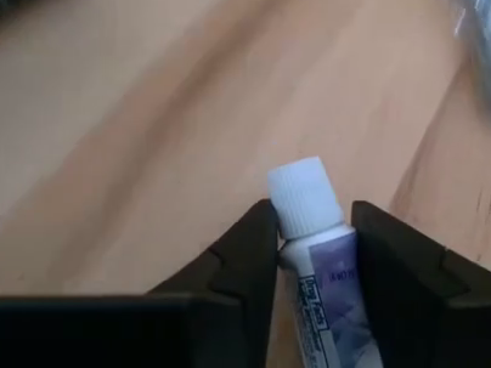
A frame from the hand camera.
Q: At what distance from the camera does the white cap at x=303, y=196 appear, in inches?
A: 3.8 inches
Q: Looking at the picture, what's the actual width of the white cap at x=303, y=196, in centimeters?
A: 1.5 centimeters
